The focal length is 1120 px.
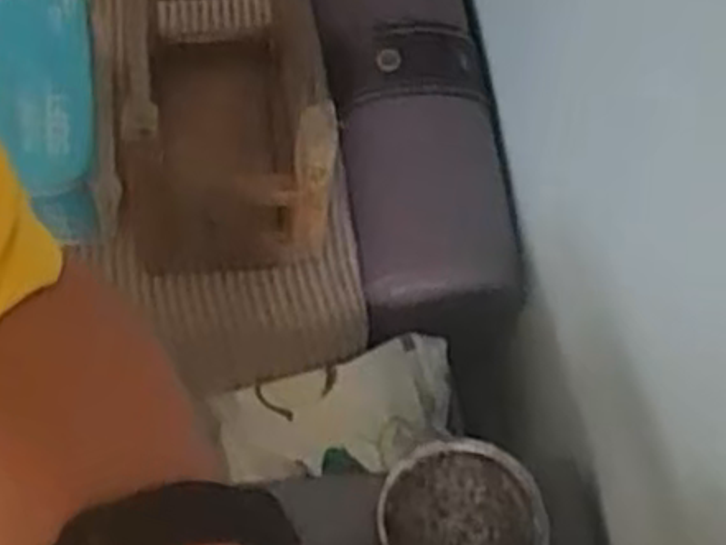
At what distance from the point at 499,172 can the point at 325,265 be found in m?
0.221

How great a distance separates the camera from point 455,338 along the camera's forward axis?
1231 millimetres

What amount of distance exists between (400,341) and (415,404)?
71 millimetres

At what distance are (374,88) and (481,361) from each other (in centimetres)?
33.2

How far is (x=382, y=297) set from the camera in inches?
46.79

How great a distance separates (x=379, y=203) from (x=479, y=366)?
0.681ft

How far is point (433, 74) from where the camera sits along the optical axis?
1281mm

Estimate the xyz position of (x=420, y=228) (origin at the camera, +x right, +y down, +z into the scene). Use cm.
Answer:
(6.2, -4.8, 121.8)

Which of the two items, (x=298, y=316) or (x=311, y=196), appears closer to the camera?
(x=311, y=196)

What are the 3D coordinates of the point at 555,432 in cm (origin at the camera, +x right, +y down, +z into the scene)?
(20.4, 16.9, 123.2)

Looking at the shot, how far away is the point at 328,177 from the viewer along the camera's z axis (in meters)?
1.016

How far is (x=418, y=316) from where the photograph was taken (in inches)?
47.29

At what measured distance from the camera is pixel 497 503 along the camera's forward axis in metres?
1.039

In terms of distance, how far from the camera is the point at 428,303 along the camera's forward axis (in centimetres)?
119.6

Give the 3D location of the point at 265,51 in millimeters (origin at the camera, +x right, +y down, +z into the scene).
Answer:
(-110, -252, 1257)

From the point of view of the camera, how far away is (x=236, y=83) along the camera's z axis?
4.119 feet

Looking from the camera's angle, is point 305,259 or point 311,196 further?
point 305,259

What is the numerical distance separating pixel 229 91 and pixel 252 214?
16.6cm

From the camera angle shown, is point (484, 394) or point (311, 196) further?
point (484, 394)

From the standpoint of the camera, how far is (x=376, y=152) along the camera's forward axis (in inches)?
49.31

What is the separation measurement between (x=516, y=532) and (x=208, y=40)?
2.103ft
